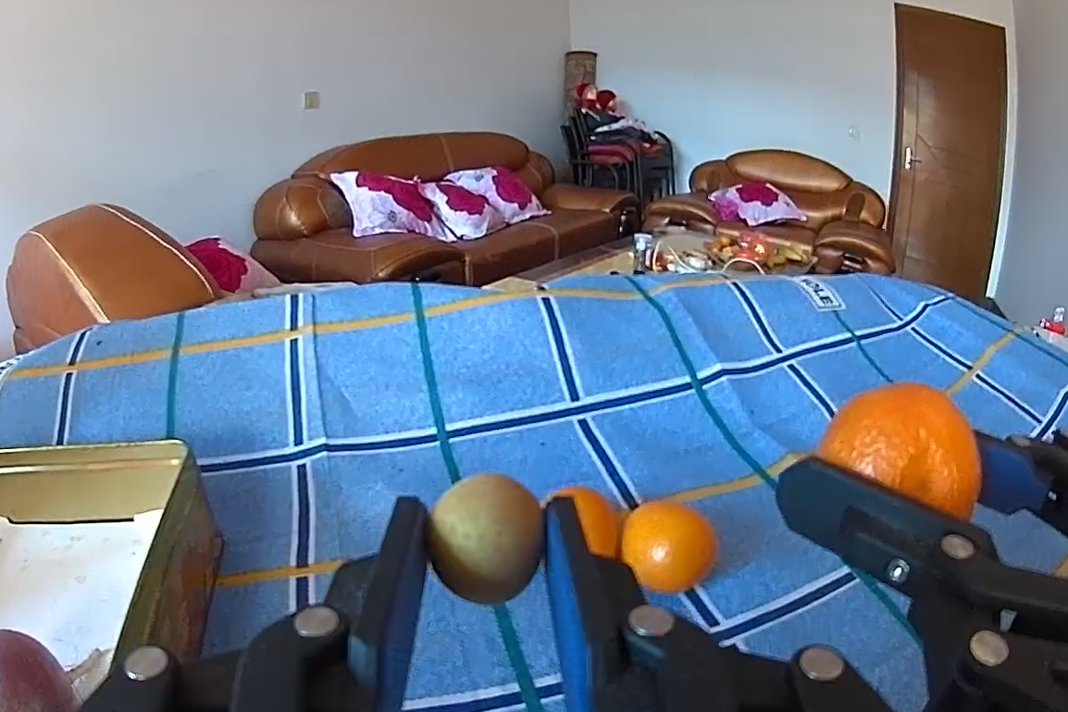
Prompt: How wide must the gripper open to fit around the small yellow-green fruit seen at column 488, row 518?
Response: 0.023 m

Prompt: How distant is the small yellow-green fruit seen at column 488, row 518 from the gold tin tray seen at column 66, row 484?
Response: 0.249 m

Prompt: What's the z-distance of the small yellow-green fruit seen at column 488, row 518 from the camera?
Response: 0.109 m

